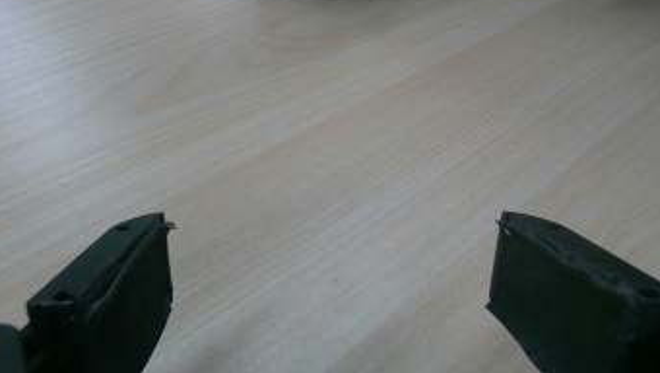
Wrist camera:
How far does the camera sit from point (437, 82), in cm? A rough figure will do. roughly 21 cm
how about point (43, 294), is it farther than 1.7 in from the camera yep
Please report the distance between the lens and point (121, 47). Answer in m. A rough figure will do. roughly 0.21 m
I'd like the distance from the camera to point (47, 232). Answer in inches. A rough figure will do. roughly 5 in
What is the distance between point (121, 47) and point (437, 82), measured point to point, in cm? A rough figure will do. roughly 16 cm
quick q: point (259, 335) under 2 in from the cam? nope
